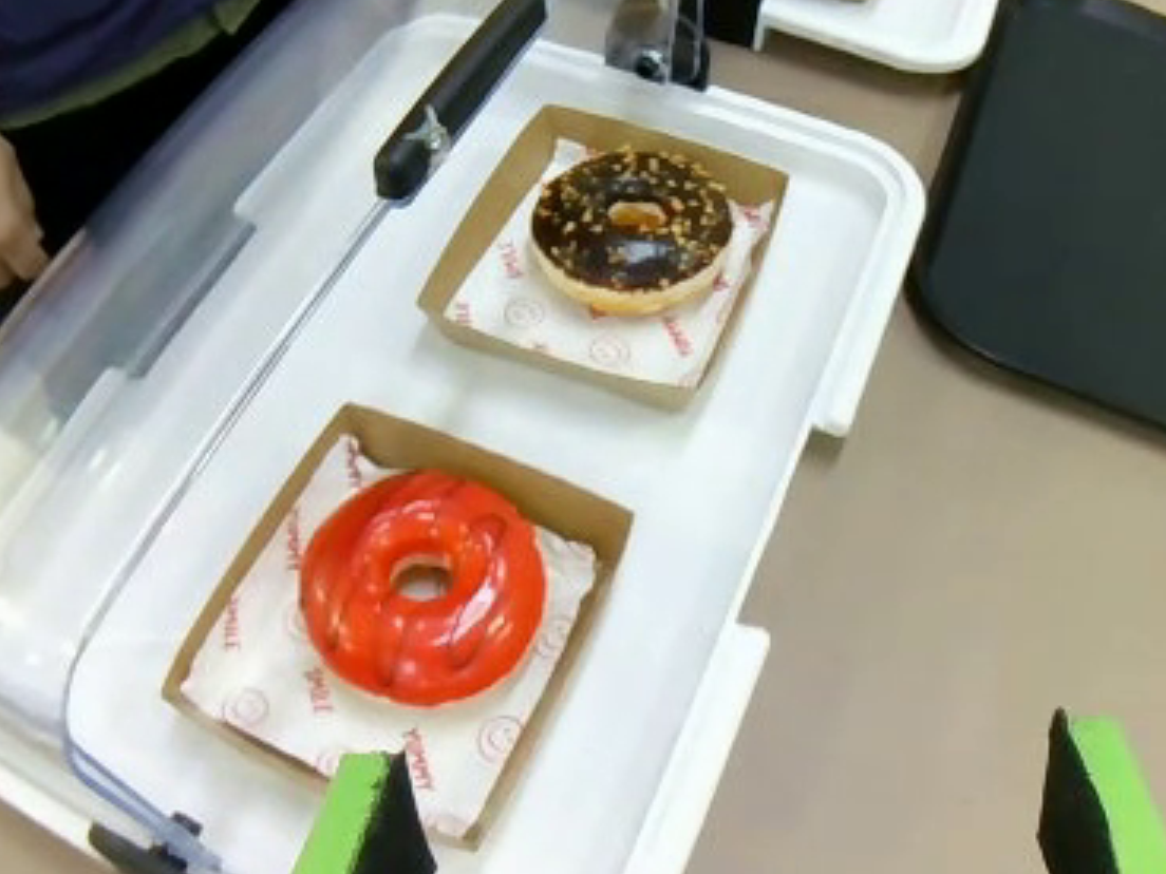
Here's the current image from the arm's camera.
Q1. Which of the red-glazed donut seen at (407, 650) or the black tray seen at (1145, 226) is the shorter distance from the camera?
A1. The red-glazed donut.

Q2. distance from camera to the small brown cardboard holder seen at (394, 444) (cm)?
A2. Approximately 45.5 centimeters.

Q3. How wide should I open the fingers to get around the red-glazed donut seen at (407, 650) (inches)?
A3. Approximately 3.5 inches.

